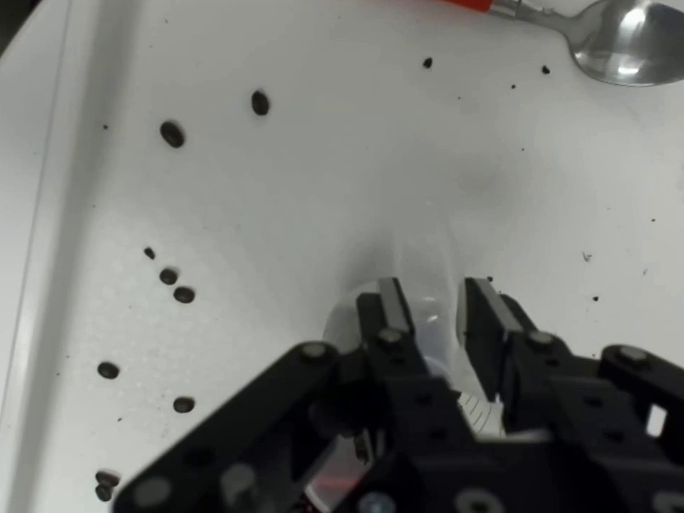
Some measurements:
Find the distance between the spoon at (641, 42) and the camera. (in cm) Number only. 25.7
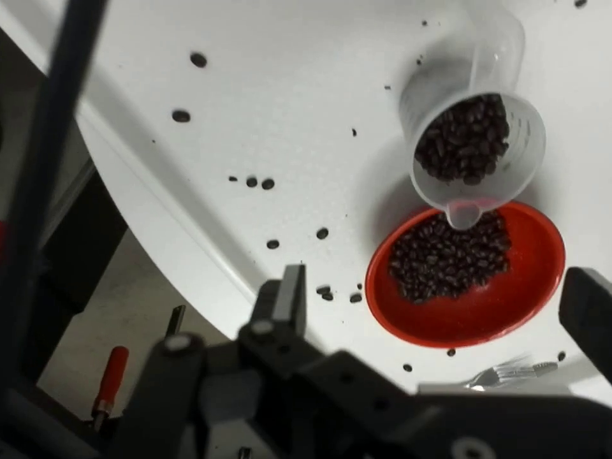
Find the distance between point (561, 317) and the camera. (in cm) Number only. 15.7
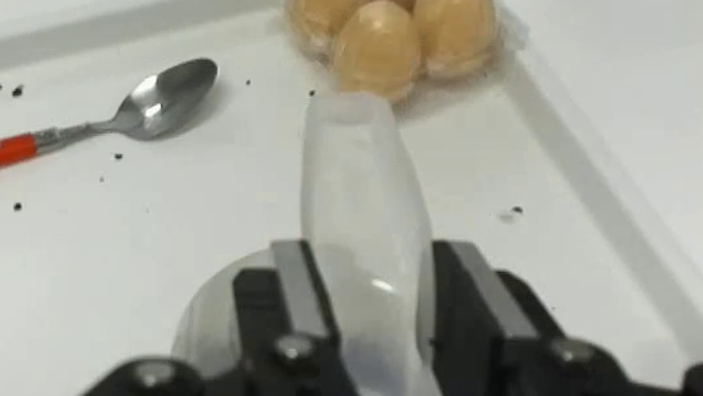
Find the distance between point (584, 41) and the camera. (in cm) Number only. 58.6
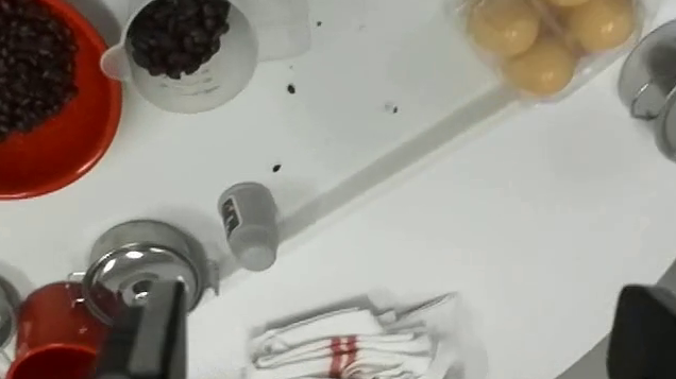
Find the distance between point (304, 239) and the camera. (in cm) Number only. 66.4
